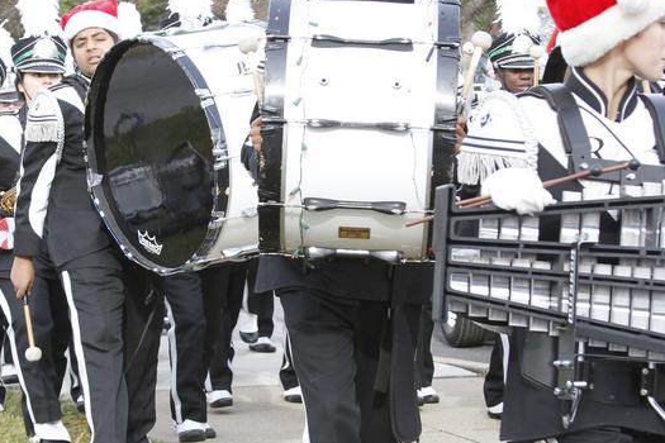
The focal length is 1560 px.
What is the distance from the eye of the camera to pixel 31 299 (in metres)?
7.48

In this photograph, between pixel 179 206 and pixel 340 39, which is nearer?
pixel 340 39

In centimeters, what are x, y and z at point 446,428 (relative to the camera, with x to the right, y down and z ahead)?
(56, 101, 768)

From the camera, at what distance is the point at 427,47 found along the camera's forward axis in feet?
13.9

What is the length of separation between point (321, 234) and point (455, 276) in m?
0.76

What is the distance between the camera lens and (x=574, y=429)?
11.9ft

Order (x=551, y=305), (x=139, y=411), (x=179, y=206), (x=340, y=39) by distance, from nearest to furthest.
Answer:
(x=551, y=305) < (x=340, y=39) < (x=179, y=206) < (x=139, y=411)

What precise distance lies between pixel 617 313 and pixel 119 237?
2.86 m

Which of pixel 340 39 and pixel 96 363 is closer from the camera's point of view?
pixel 340 39

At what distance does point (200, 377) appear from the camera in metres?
7.56

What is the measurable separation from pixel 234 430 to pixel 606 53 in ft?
14.5

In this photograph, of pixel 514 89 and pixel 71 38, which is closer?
pixel 71 38

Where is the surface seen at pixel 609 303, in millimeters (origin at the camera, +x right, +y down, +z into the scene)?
(592, 174, 3354)

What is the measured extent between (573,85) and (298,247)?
0.95 meters

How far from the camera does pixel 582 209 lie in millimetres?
3395

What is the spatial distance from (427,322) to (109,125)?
5.73 ft

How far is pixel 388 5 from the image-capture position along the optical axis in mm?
4298

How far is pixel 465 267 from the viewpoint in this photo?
3628 millimetres

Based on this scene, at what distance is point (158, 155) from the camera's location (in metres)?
5.95

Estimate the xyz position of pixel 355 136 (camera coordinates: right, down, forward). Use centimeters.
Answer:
(6, -23, 419)

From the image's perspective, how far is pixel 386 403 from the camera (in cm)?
493

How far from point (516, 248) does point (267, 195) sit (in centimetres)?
102

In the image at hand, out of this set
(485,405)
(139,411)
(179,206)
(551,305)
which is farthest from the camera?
(485,405)
